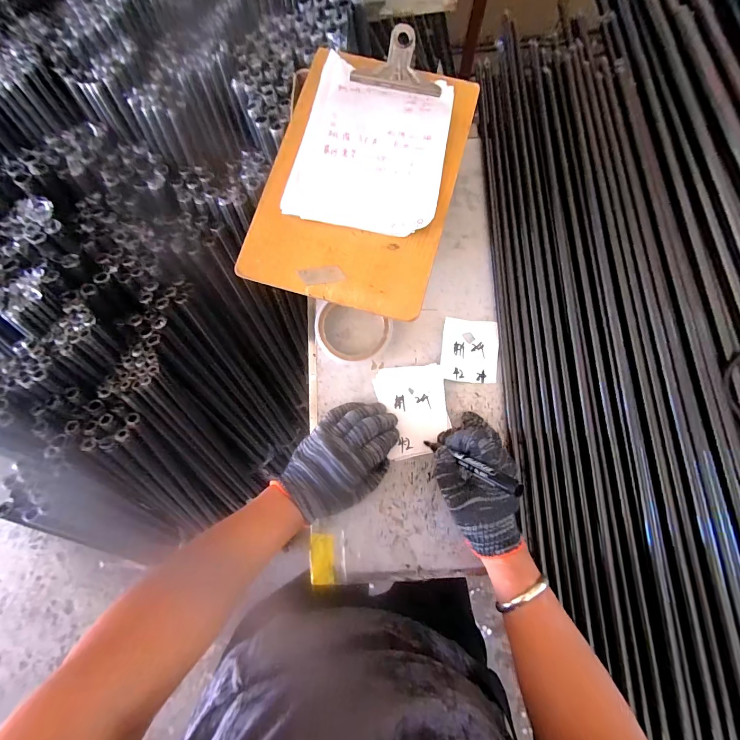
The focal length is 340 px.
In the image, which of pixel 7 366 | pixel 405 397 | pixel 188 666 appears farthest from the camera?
pixel 7 366

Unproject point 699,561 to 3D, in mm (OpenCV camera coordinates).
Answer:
(336, 195, 346)

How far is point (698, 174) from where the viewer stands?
0.44m

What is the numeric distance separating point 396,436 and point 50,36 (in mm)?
792

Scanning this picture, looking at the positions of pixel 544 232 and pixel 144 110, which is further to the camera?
pixel 144 110

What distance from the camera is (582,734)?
266mm

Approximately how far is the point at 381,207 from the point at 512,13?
443mm

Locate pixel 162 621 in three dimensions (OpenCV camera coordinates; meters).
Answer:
(-0.141, 0.170, 0.229)

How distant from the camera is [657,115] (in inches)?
18.39

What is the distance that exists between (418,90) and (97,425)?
23.59 inches

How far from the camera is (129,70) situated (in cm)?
50.1

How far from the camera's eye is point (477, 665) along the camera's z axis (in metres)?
0.37

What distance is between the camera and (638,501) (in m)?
0.37

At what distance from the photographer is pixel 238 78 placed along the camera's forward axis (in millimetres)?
496

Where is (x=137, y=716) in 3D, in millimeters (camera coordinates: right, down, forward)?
(-134, 199, 195)

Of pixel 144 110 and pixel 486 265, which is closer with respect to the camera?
pixel 486 265

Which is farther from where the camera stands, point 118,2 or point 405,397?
point 118,2

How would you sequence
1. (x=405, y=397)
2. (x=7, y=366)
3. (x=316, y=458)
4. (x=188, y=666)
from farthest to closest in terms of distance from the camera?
(x=7, y=366) > (x=405, y=397) > (x=316, y=458) > (x=188, y=666)

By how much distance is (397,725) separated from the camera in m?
0.23

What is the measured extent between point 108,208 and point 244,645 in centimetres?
66.4

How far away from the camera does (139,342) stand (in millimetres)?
521

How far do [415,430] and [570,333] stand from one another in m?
0.22

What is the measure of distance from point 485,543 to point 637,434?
0.696ft
